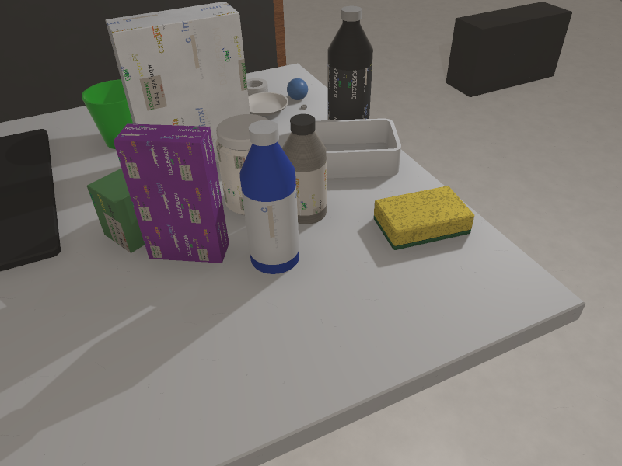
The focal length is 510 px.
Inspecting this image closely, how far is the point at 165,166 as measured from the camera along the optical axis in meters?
0.54

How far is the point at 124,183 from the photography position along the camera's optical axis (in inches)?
24.39

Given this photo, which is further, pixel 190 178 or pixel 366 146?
pixel 366 146

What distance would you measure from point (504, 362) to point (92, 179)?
1.24m

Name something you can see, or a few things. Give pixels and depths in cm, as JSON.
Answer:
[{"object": "tray", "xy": [360, 139], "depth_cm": 82.6}, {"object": "ball", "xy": [297, 88], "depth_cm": 93.5}, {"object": "box", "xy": [174, 190], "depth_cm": 55.8}, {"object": "bottle", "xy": [270, 201], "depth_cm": 53.8}]

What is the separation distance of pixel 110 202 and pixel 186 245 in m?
0.10

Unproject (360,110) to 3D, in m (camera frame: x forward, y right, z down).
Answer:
(0.820, 0.079, -0.196)

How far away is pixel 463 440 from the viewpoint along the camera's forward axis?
1.31 m

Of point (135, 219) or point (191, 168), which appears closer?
point (191, 168)

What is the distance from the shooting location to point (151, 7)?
3.477 ft

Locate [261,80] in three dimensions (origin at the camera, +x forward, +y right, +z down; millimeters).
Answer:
(992, -96, -296)

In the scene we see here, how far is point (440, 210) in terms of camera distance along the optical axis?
644mm

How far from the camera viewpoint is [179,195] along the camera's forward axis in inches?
22.10

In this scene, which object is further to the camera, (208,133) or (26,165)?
(26,165)

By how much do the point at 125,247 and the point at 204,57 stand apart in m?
0.28

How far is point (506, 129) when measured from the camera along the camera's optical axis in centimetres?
255.9

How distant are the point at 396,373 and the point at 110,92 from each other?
25.79 inches

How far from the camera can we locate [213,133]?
76.6 cm
